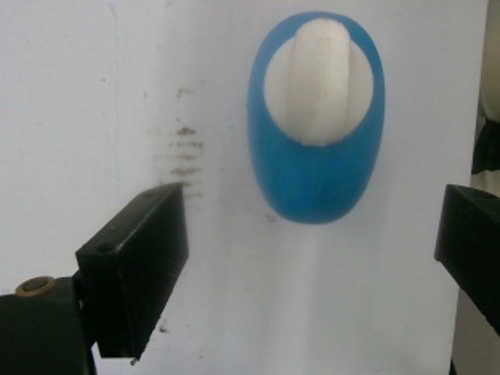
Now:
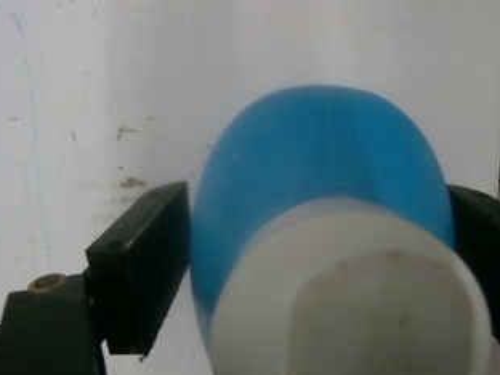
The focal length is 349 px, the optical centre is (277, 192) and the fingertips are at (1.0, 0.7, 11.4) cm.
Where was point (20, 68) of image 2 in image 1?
[111, 42]
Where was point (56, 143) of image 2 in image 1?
[132, 100]
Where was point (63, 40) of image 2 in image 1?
[143, 23]
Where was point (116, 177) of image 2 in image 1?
[174, 126]
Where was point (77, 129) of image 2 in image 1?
[148, 89]
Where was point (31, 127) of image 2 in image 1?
[115, 87]
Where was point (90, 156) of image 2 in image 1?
[156, 110]
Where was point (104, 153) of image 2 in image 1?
[167, 108]
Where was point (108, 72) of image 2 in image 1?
[174, 47]
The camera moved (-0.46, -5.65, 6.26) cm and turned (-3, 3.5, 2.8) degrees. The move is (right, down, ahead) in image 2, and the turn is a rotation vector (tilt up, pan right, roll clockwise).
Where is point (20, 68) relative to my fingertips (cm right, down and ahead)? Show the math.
Same point in image 1: (111, 42)
Lens distortion: small
Corrected for the turn = (111, 42) rotated by (3, -3.5, -2.8) degrees = (71, 24)
Parallax in x = 71 - 20 = 51 px
Pixels from centre = 71 - 277 = -206 px
Depth = (focal length × move right - pixels from centre × move ahead) / parallax = (349 × (-0.46) - (-206) × 6.26) / 51 = (-160.54 - (-1289.56)) / 51 = 1129.02 / 51 = 22.1 cm
Right of the camera ≈ -16.5 cm
Down from the camera ≈ -8.0 cm
Offset = (right, down, depth) - fingertips = (-16.5, -8.0, 22.1) - (1.0, 0.7, 11.4) = (-17.5, -8.7, 10.7) cm
Would closing now pinch that exact spot? no
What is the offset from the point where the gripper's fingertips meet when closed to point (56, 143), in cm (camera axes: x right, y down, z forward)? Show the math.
Same point in image 1: (132, 100)
Lens distortion: small
Corrected for the turn = (132, 100) rotated by (3, -3.5, -2.8) degrees = (99, 85)
Parallax in y = 85 - 143 = -58 px
Pixels from centre = 85 - 192 = -107 px
Depth = (focal length × move down - pixels from centre × move ahead) / parallax = (349 × (-5.65) - (-107) × 6.26) / (-58) = (-1971.85 - (-669.82)) / (-58) = -1302.03 / (-58) = 22.4 cm
Right of the camera = (x - centre x) × depth / focal length = (56 - 277) × 22.4 / 349 = -14.2 cm
Down from the camera = (y - centre y) × depth / focal length = (143 - 192) × 22.4 / 349 = -3.1 cm
Offset = (right, down, depth) - fingertips = (-14.2, -3.1, 22.4) - (1.0, 0.7, 11.4) = (-15.2, -3.8, 11.0) cm
Would closing now pinch that exact spot? no
